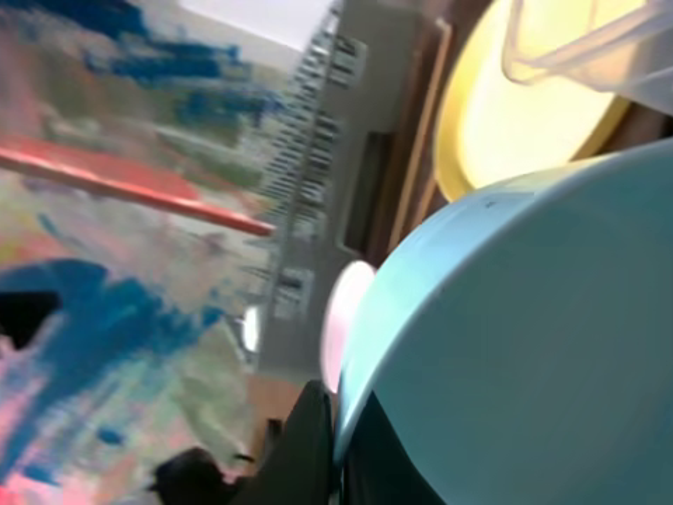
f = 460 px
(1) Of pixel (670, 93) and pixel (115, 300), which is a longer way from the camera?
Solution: Pixel (115, 300) is deeper.
